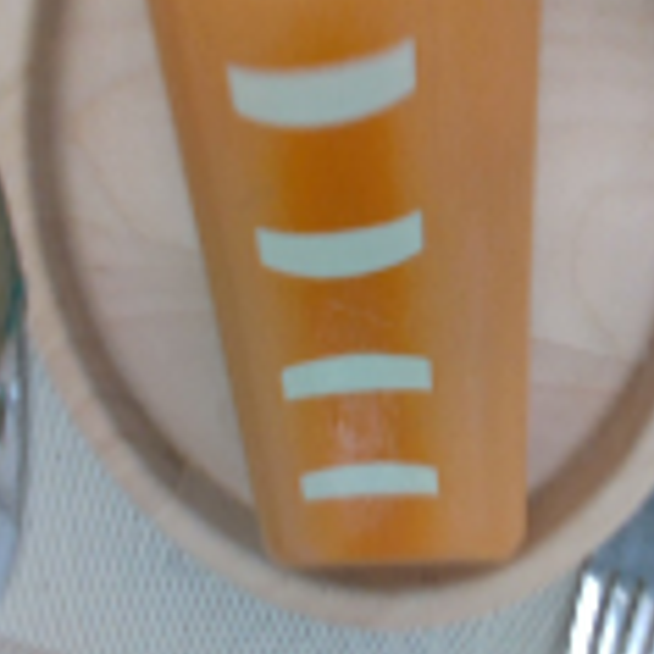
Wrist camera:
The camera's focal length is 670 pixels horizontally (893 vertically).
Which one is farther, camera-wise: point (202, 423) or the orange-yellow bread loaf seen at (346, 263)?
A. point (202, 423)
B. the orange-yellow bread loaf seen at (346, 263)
A

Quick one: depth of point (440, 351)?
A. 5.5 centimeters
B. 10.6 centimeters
B

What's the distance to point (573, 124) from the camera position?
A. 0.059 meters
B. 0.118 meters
B

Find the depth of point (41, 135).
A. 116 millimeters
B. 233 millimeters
A

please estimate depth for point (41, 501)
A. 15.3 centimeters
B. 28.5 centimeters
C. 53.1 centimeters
A

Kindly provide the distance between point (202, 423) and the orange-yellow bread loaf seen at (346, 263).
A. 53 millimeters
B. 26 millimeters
A

